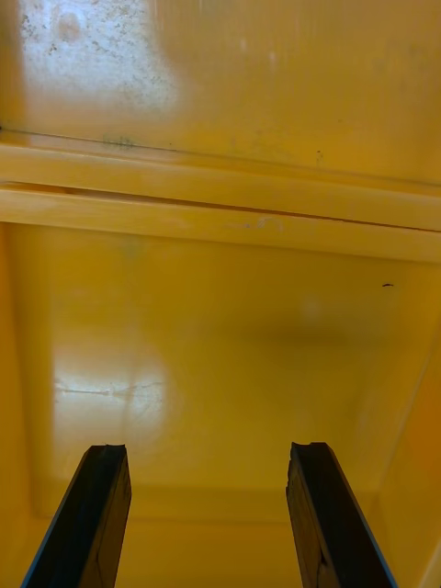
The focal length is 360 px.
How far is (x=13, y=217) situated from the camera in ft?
0.524

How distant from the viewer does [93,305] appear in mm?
245

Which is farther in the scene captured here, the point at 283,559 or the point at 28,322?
the point at 283,559

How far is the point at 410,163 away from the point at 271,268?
4.18 inches

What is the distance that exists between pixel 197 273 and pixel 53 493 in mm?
234

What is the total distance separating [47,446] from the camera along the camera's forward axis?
287 mm

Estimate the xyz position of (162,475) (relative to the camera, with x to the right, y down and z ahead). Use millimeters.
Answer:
(-42, 160, 302)

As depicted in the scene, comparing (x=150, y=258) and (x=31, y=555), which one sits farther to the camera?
(x=31, y=555)

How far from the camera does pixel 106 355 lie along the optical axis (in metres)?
0.259

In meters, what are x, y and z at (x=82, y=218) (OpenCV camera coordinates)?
(-0.058, -0.030, 0.160)

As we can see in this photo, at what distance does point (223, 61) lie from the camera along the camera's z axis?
19.6cm

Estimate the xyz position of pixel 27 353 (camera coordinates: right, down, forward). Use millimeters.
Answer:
(-132, 49, 256)

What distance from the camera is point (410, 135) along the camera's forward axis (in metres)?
0.214

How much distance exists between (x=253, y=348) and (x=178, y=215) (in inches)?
5.28

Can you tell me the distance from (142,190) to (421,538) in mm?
319

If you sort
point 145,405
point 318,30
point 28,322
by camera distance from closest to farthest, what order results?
point 318,30
point 28,322
point 145,405

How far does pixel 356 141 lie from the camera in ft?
0.701

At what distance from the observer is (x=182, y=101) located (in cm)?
20.3

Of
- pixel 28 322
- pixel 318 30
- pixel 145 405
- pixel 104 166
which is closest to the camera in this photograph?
pixel 104 166

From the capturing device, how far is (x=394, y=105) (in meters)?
0.208

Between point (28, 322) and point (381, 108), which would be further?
point (28, 322)

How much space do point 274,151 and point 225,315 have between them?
11.1 cm

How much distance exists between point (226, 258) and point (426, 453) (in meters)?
0.211
